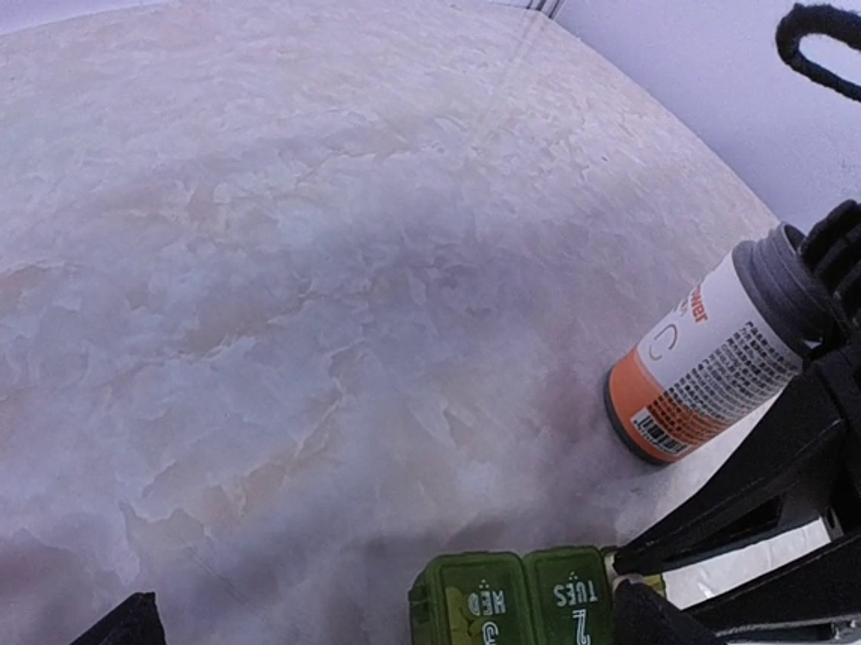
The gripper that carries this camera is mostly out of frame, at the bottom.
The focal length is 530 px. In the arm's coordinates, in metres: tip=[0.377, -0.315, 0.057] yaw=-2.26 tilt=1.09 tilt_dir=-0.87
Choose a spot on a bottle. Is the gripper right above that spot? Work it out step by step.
Bottle: pixel (779, 304)
Spot straight below the gripper: (333, 643)
Error right in the image ≈ 0.121 m
Error up in the image ≈ 0.079 m
Image right, in the arm's axes = (cos(yaw), sin(yaw)) = (cos(-2.26), sin(-2.26)) = (-0.636, -0.772)
Image up, in the arm's axes = (-sin(yaw), cos(yaw)) = (0.772, -0.636)
Move = error right × image right + error up × image up = 0.121 × (-0.636, -0.772) + 0.079 × (0.772, -0.636) = (-0.016, -0.144) m
Target = tip + move = (0.377, -0.315) + (-0.016, -0.144) = (0.361, -0.459) m
Distance to move = √((-0.016)² + (-0.144)²) = 0.145 m
Lined up (within 0.02 m)? 0.145 ≥ 0.02, so no
